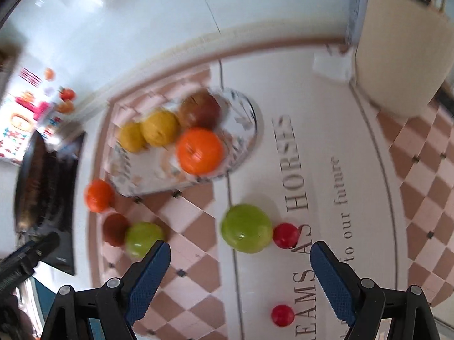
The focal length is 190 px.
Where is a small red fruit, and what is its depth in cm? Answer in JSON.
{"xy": [283, 315], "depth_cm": 19.4}
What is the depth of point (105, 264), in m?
0.297
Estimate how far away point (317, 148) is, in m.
0.251
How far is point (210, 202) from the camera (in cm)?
27.1
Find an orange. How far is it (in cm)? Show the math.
Position in the image: (200, 149)
Opposite edges: (176, 151), (223, 151)
Span in the image = 223 - 176 = 47 px
Physical span ≈ 6.2 cm
Distance = focal length * physical span / span in the image = 190 * 6.2 / 47 = 25.1 cm
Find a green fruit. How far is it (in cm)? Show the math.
Position in the image: (247, 228)
Opposite edges: (224, 217), (271, 240)
Span in the image = sqrt((271 - 224)^2 + (240 - 217)^2) = 52 px
Physical span ≈ 5.8 cm
Distance = focal length * physical span / span in the image = 190 * 5.8 / 52 = 21.2 cm
